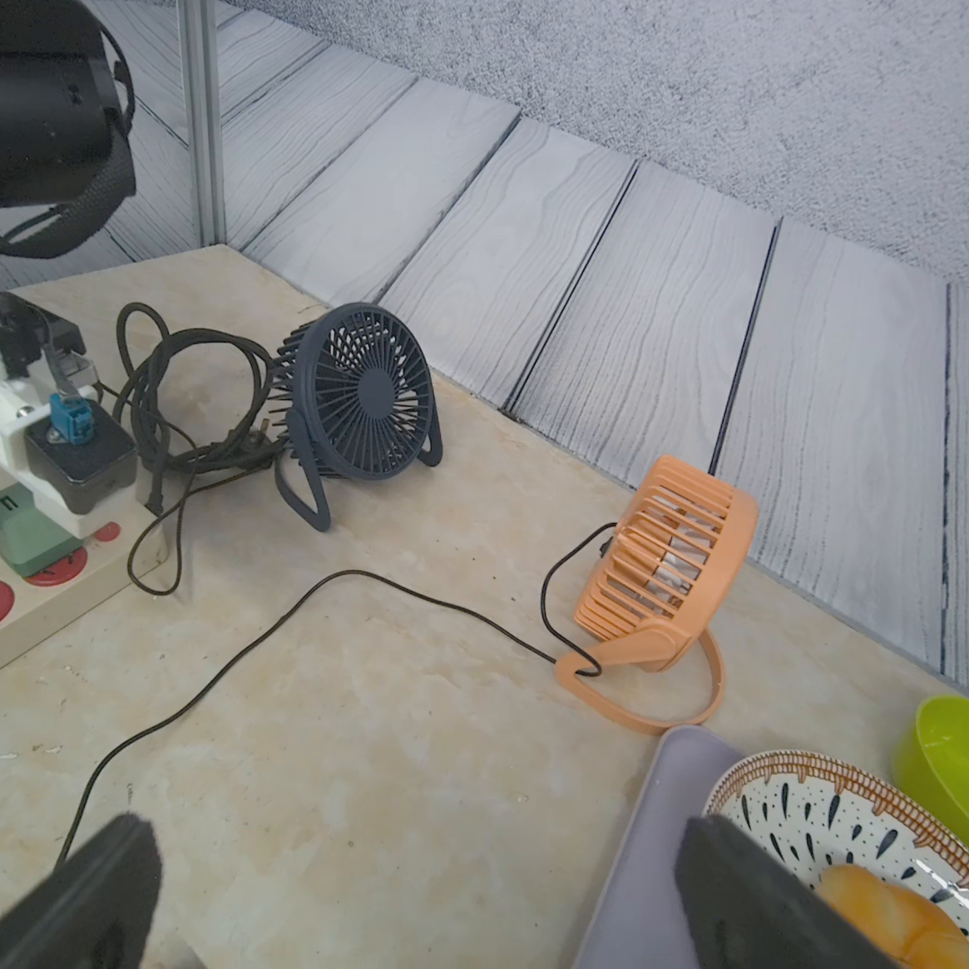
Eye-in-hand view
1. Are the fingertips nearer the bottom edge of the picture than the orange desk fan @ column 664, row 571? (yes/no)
yes
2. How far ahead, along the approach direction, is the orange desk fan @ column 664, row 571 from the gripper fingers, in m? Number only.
0.217
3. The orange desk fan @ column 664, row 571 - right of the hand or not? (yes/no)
yes
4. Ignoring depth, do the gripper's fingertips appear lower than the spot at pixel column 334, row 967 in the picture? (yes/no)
no
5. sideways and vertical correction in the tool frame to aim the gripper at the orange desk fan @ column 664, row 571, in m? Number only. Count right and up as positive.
(0.141, -0.093)
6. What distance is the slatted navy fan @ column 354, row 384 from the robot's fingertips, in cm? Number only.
35.0
